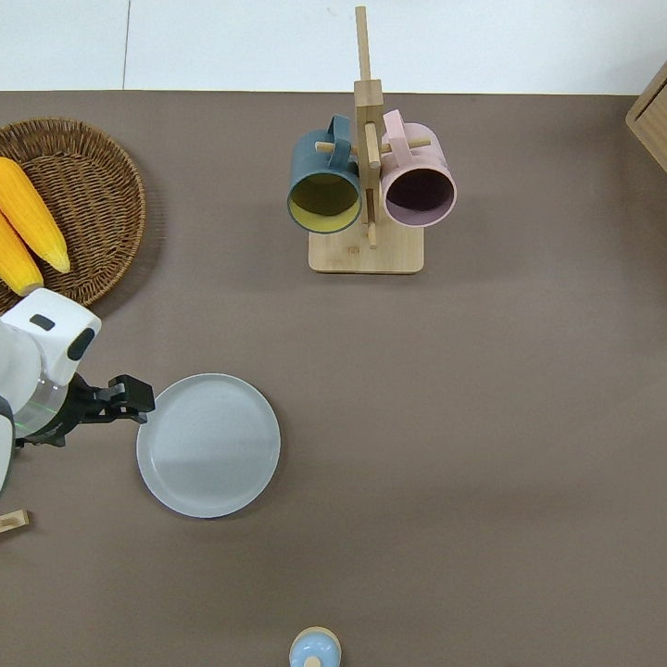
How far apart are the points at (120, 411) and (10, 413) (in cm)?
20.2
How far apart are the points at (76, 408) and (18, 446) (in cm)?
12.5
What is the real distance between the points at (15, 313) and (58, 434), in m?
0.118
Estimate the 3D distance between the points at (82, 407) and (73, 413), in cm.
1.2
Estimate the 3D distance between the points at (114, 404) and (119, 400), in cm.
4.1
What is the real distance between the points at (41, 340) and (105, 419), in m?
0.137
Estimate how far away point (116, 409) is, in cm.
66.2
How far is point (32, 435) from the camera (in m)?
0.573
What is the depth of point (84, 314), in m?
0.560
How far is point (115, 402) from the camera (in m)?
0.666
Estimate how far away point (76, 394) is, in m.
0.590
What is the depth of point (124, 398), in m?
0.626
